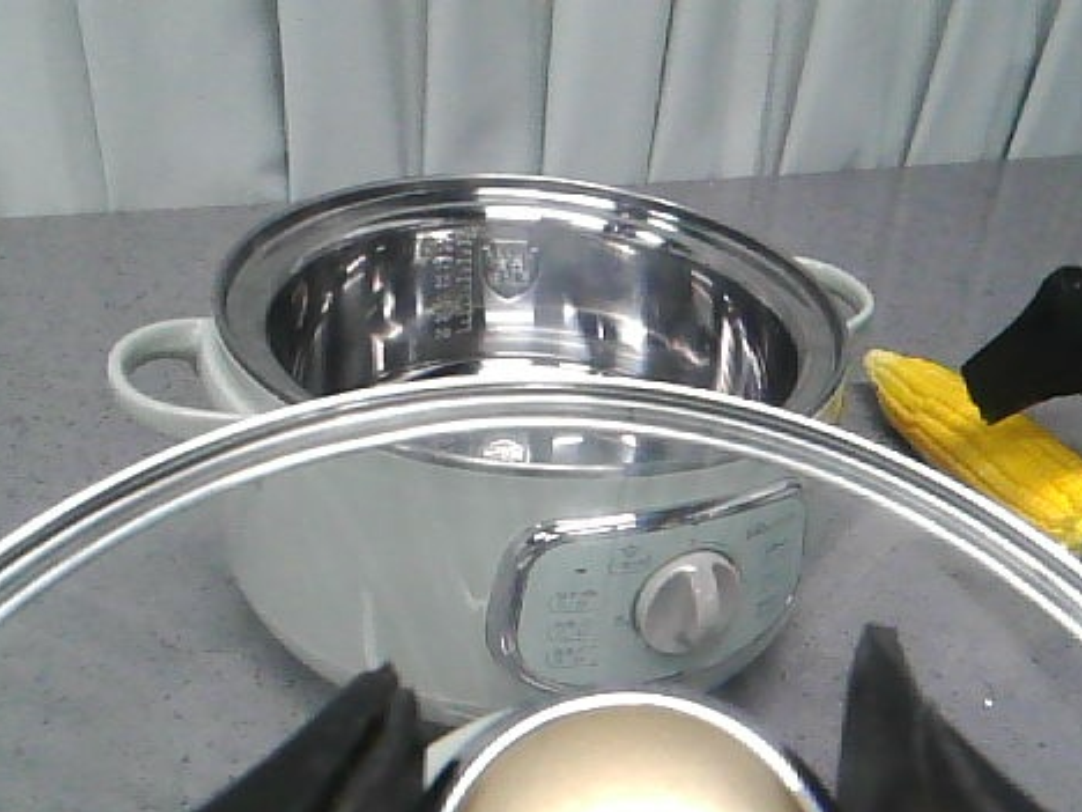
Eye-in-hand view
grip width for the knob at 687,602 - 3.9 cm
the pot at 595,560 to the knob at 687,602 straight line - 3.6 cm
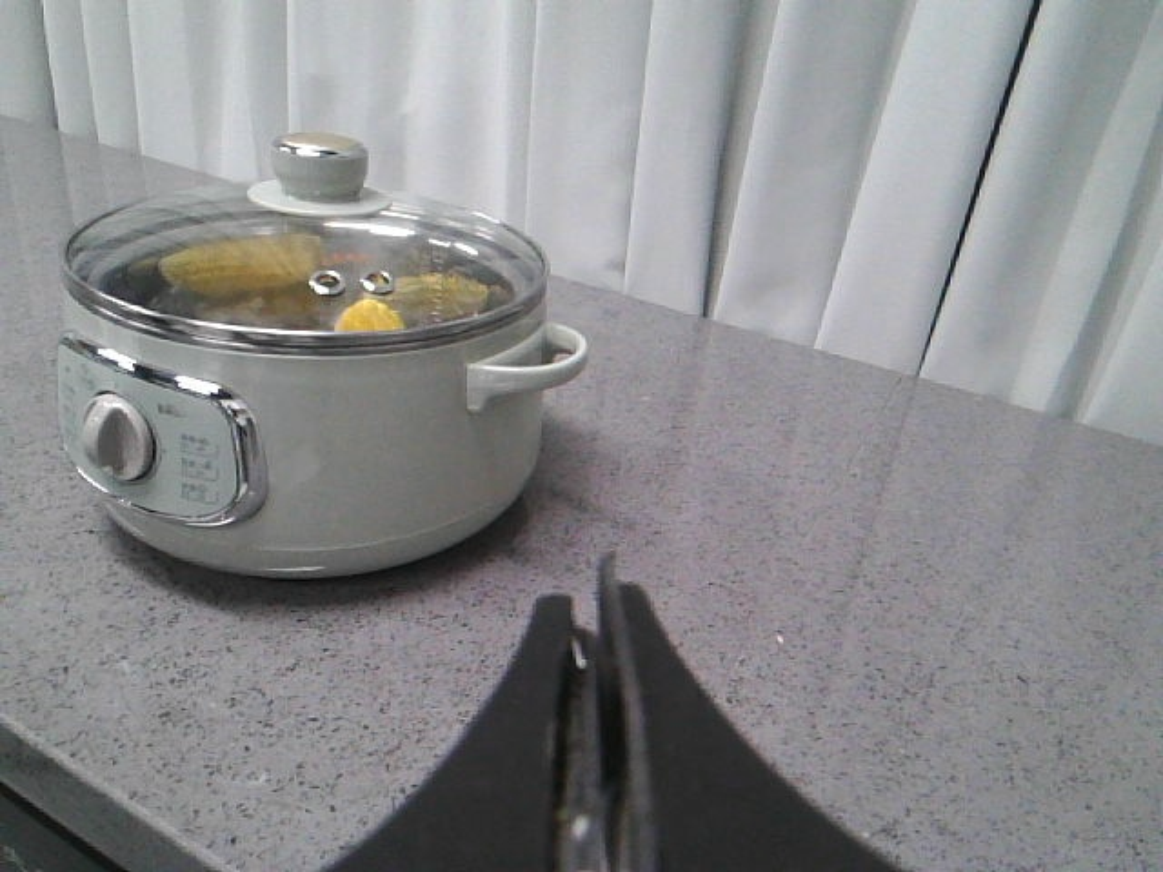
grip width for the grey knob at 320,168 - 4.5 cm
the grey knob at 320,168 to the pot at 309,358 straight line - 12.2 cm
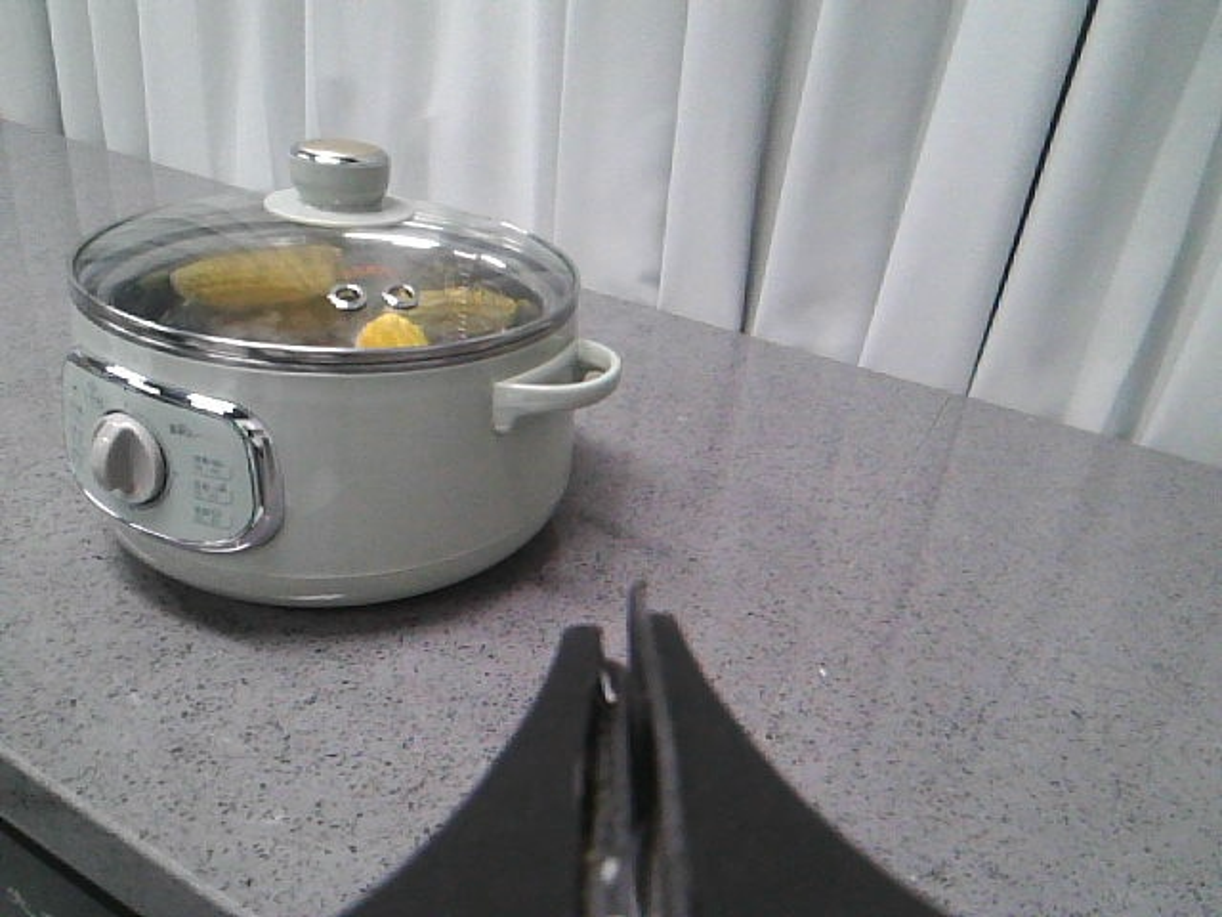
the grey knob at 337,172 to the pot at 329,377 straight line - 12.2 cm
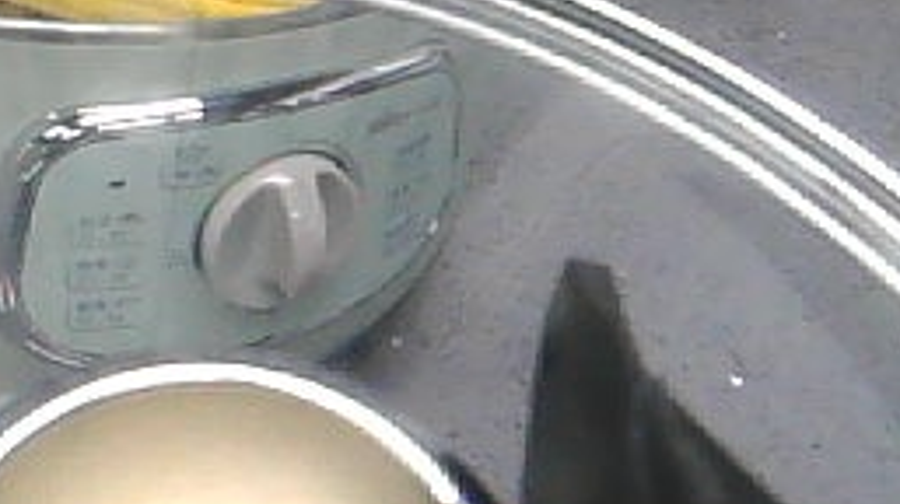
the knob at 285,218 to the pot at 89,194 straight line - 4.3 cm
